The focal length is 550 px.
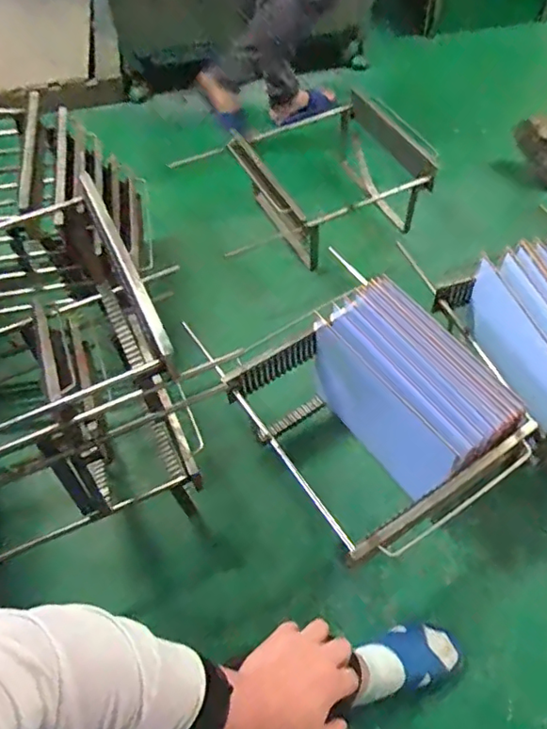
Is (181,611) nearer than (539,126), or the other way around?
(181,611)

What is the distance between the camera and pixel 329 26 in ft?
6.616

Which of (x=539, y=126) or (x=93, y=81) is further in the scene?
(x=93, y=81)

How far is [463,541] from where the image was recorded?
3.733 feet

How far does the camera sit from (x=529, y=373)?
1.141 meters

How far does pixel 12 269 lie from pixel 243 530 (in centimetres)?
78.6

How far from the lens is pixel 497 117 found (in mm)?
2550

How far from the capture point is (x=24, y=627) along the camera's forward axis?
0.344 metres

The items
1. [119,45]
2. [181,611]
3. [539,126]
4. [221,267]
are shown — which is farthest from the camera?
[119,45]

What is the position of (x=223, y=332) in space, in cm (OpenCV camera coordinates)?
(-14.6, -9.5, 164.0)

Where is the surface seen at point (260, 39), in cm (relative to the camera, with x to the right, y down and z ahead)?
(-4.4, -111.1, 191.2)

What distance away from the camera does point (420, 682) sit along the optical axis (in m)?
0.980

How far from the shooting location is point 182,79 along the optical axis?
87.82 inches

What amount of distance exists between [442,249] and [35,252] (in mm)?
1484

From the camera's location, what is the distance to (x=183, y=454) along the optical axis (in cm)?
103.3

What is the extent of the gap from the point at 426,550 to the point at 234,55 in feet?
5.705

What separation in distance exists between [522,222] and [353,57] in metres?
1.009

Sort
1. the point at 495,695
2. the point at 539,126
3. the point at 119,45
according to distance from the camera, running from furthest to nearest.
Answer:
1. the point at 119,45
2. the point at 539,126
3. the point at 495,695

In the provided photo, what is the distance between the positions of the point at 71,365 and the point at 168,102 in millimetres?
1335

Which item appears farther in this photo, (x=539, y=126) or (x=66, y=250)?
(x=539, y=126)

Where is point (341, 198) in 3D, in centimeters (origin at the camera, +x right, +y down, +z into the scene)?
(23.1, -56.4, 188.7)

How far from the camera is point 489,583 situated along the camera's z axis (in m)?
1.126

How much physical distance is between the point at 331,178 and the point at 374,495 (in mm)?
1164
